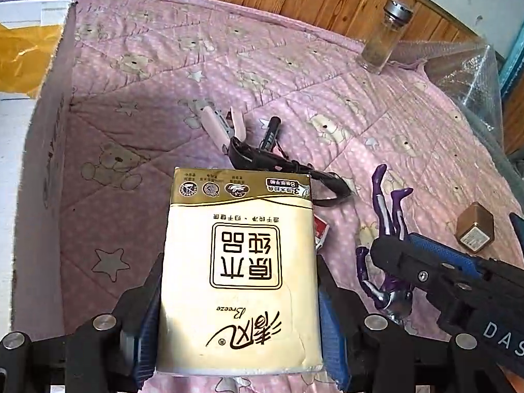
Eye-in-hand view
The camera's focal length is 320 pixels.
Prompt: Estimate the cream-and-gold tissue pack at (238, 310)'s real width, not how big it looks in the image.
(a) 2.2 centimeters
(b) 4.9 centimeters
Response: b

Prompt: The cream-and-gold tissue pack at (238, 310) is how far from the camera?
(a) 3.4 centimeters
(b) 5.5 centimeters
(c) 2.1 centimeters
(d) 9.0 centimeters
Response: d

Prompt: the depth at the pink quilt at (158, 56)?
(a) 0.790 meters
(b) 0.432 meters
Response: b

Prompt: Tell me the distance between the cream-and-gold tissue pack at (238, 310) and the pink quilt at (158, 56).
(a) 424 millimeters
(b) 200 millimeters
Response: a

